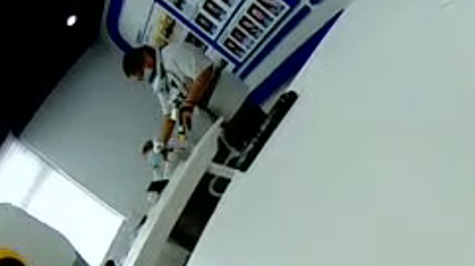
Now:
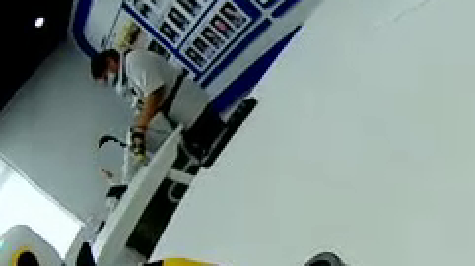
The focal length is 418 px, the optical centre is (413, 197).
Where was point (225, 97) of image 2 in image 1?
[266, 87]
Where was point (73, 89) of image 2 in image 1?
[113, 85]
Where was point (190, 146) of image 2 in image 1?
[230, 140]
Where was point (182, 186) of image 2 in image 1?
[223, 180]
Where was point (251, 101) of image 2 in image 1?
[291, 95]
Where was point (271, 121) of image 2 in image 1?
[311, 118]
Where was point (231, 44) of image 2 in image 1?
[270, 33]
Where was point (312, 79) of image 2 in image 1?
[359, 71]
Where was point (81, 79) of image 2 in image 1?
[118, 76]
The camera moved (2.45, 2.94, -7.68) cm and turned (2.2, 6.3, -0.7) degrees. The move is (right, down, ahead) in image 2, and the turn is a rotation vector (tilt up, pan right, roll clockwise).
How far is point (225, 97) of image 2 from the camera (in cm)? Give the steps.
Same point in image 1: (266, 87)
Lens distortion: too large to triangulate
Estimated depth ~ 349.6 cm
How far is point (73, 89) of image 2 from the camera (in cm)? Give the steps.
Same point in image 1: (113, 85)
Lens distortion: too large to triangulate
Estimated depth ~ 330.1 cm
